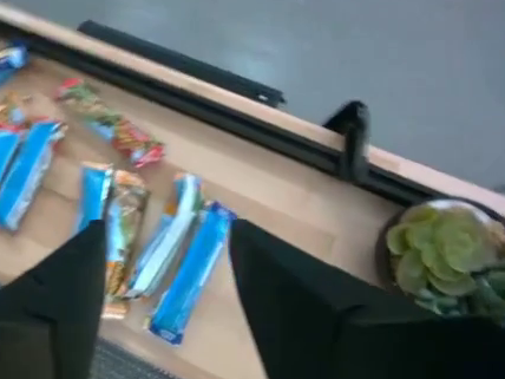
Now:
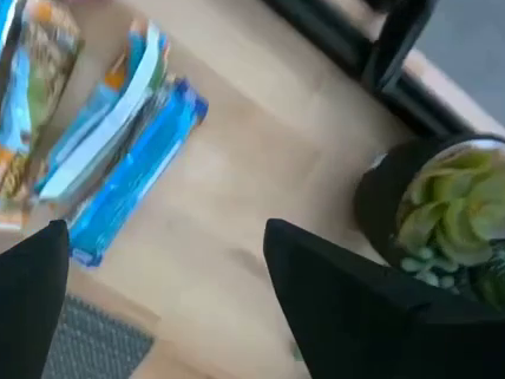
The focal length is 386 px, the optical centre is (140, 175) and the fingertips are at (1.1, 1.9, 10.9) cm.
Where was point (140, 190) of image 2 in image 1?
[200, 278]
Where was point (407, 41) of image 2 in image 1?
[358, 145]
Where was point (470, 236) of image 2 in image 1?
[452, 273]
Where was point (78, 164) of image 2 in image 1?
[155, 265]
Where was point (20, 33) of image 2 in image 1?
[113, 193]
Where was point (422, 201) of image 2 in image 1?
[401, 250]
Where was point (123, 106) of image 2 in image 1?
[177, 224]
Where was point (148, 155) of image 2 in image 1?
[201, 253]
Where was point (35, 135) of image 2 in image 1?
[127, 250]
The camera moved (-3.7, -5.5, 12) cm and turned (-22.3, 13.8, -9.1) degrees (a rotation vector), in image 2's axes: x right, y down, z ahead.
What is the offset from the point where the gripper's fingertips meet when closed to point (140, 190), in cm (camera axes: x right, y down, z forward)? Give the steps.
In image 1: (200, 278)
Lens distortion: small
Without the rotation = (200, 278) rotated by (22.3, -13.8, 9.1) degrees = (101, 125)
Disparity in y = 125 - 190 = -65 px
Pixels from centre = 125 - 175 = -50 px
Depth = (focal length * move down - pixels from centre * move ahead) / disparity = (386 * (-5.5) - (-50) * 12) / (-65) = (-2123 - (-600)) / (-65) = -1523 / (-65) = 23.4 cm
Right of the camera = (x - centre x) * depth / focal length = (140 - 140) * 23.4 / 386 = 0.0 cm
Down from the camera = (y - centre y) * depth / focal length = (190 - 175) * 23.4 / 386 = 0.9 cm
From the fingertips = (right, down, depth) - fingertips = (0.0, 0.9, 23.4) - (1.1, 1.9, 10.9) = (-1.1, -1.0, 12.5) cm
Would the fingertips close on that exact spot? no
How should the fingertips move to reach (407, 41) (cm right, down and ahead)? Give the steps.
In image 1: (358, 145)
Lens distortion: small
Without the rotation = (358, 145) rotated by (22.3, -13.8, 9.1) degrees = (275, 22)
Disparity in x = 275 - 407 = -132 px
Pixels from centre = 275 - 140 = 135 px
Depth = (focal length * move right - pixels from centre * move ahead) / disparity = (386 * (-3.7) - 135 * 12) / (-132) = (-1428.2 - 1620) / (-132) = -3048.2 / (-132) = 23.1 cm
Right of the camera ~ 16.2 cm
Down from the camera ~ -8.1 cm
From the fingertips = (right, down, depth) - fingertips = (16.2, -8.1, 23.1) - (1.1, 1.9, 10.9) = (15.1, -10.0, 12.2) cm
Would the fingertips close on that exact spot? no
